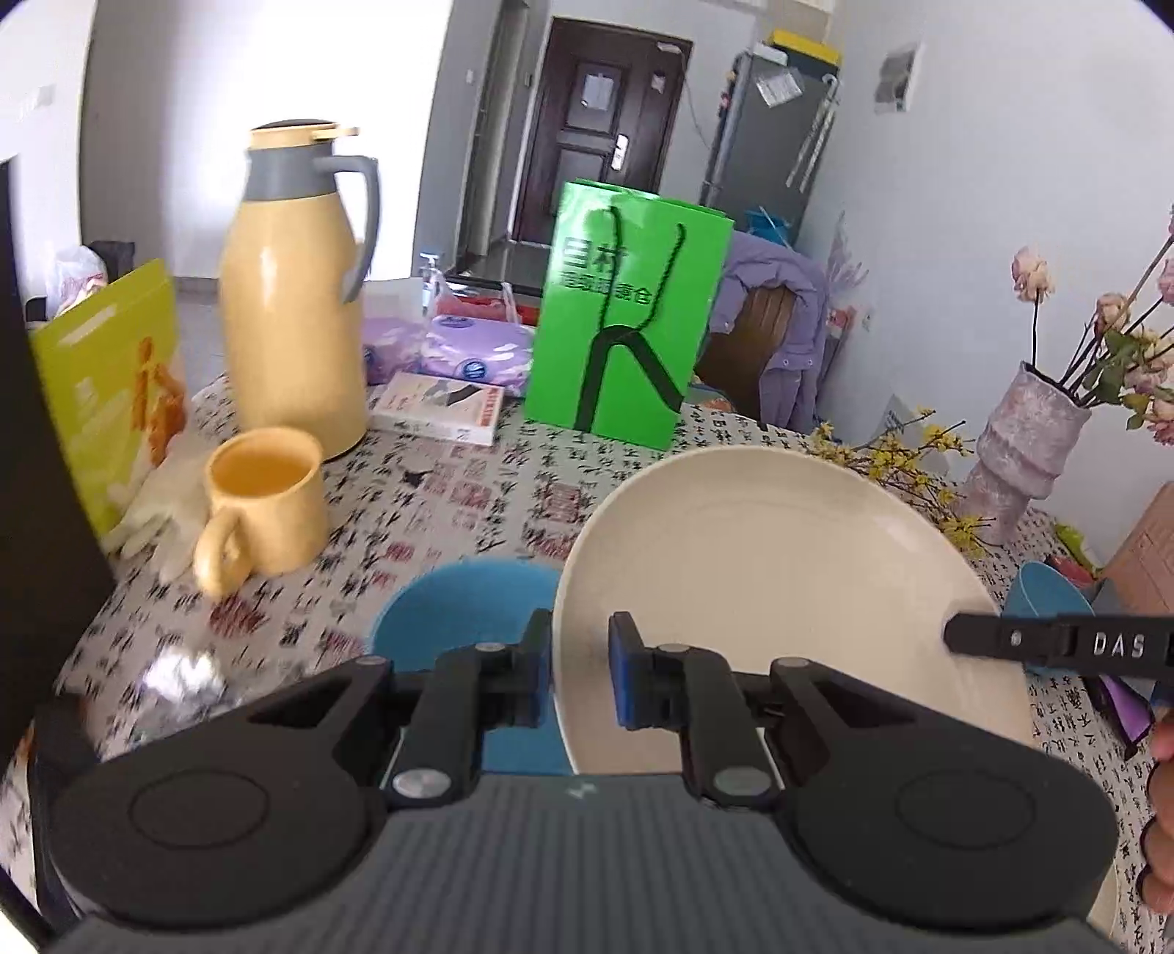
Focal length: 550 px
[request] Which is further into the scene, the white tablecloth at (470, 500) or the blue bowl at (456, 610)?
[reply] the white tablecloth
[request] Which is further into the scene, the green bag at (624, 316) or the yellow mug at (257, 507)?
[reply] the green bag
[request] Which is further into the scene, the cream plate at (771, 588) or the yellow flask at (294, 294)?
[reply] the yellow flask
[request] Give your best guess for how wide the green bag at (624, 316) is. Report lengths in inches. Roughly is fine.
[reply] around 7 inches
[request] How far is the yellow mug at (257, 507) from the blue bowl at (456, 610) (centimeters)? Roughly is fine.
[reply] around 16 centimeters
